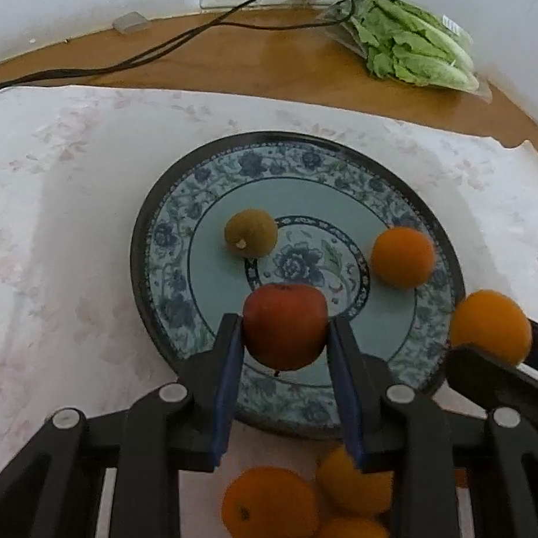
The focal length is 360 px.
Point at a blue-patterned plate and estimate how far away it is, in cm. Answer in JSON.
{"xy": [330, 200], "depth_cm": 21.6}
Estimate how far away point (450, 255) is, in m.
0.196
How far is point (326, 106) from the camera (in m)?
0.302
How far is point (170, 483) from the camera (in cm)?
5.3
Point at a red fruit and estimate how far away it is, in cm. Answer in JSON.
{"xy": [285, 318], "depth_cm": 10.9}
